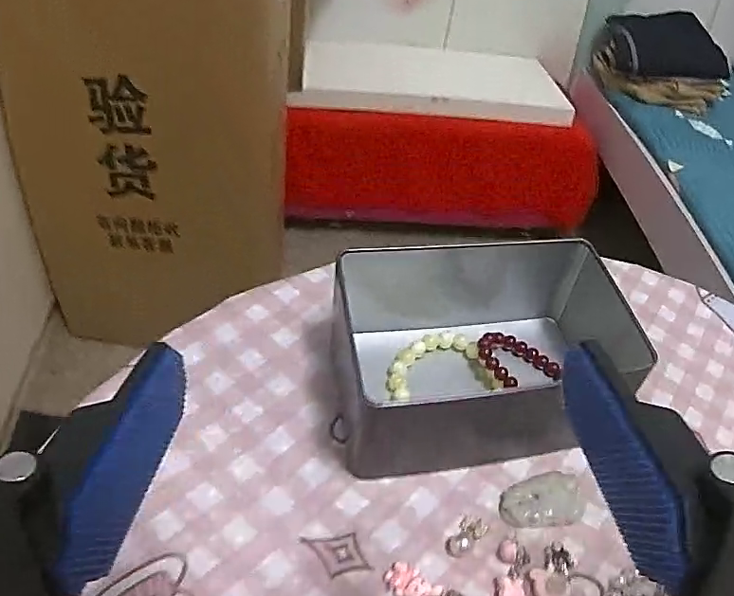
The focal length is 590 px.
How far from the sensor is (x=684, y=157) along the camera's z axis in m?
1.105

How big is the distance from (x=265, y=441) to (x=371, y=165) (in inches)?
42.52

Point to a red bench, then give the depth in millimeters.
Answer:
[438, 159], 1295 millimeters

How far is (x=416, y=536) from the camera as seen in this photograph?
0.260 meters

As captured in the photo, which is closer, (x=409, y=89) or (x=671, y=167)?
(x=671, y=167)

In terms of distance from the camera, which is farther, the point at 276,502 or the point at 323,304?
the point at 323,304

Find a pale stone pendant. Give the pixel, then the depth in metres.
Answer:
(540,500), 0.268 metres

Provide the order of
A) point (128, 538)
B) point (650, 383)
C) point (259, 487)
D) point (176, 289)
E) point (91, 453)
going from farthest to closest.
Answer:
point (176, 289) > point (650, 383) > point (259, 487) > point (128, 538) > point (91, 453)

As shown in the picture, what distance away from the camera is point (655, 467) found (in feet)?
0.255

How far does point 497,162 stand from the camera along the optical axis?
130.7 cm

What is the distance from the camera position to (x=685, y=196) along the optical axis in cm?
102.8

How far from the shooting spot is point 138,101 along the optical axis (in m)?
0.784

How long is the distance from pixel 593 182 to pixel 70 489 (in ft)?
4.779

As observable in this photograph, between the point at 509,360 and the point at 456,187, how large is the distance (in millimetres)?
1075

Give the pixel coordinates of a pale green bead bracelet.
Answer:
(424, 363)

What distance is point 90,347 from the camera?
1.150m

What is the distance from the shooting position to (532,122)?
1.283 m

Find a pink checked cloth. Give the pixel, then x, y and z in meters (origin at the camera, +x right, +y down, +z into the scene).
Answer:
[263,510], at (-0.048, 0.102, 0.262)

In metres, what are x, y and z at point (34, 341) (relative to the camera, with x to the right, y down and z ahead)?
(-0.654, 0.110, 1.031)

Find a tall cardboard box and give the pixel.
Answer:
(135, 121)

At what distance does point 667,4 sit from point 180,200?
139.0 centimetres

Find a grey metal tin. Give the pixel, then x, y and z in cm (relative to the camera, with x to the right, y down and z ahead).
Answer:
[471, 448], at (4.9, 7.3, 27.1)

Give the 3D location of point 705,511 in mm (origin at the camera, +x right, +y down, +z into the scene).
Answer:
(47, 32, 70)
